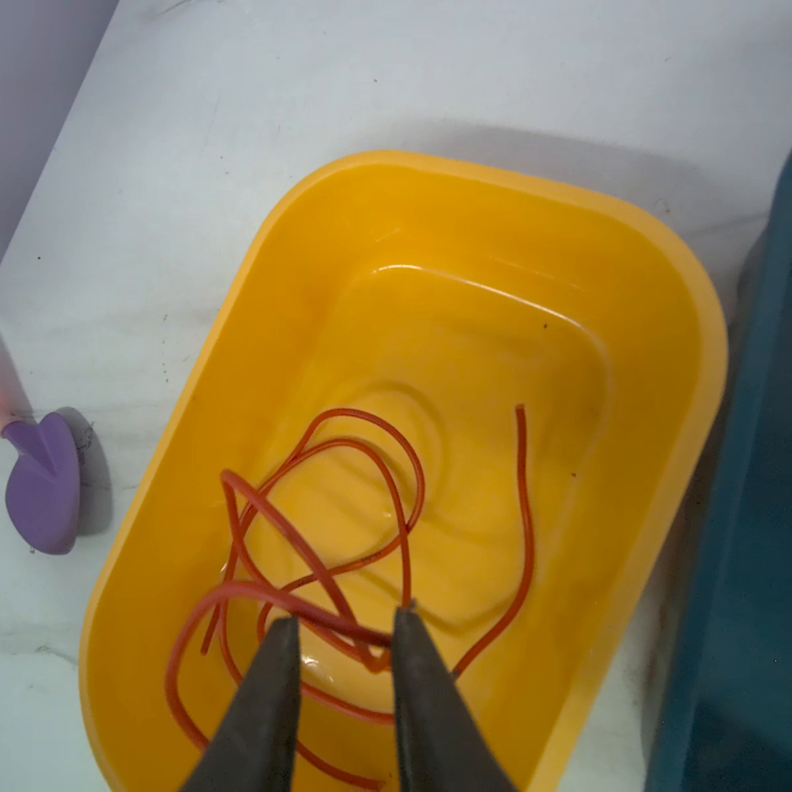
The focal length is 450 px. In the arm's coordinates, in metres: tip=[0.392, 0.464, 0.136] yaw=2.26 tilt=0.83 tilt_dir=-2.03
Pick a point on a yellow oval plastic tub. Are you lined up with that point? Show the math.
Yellow oval plastic tub: pixel (443, 290)
Spot straight below the gripper: (439, 574)
Offset right in the picture ≈ 0.011 m
Offset up in the picture ≈ 0.118 m
Picture right, in the arm's axes = (cos(yaw), sin(yaw)) = (cos(2.26), sin(2.26)) = (-0.636, 0.772)
Picture up, in the arm's axes = (-sin(yaw), cos(yaw)) = (-0.772, -0.636)
Move = offset right × picture right + offset up × picture up = 0.011 × (-0.636, 0.772) + 0.118 × (-0.772, -0.636) = (-0.098, -0.067) m
New position = tip + move = (0.392, 0.464) + (-0.098, -0.067) = (0.294, 0.397) m
Distance to move = √((-0.098)² + (-0.067)²) = 0.119 m
Lined up (within 0.02 m)? 0.119 ≥ 0.02, so no
